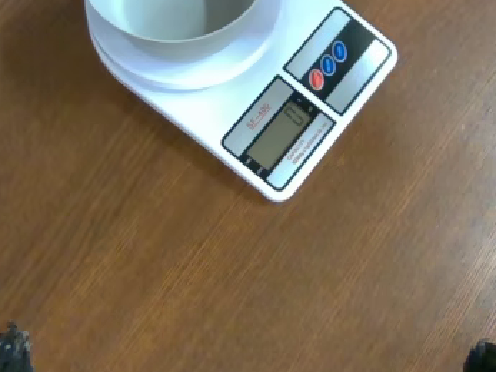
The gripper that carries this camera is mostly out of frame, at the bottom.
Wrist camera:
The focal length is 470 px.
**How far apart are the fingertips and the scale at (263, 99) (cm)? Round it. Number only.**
26

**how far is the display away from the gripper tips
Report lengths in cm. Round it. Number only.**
25

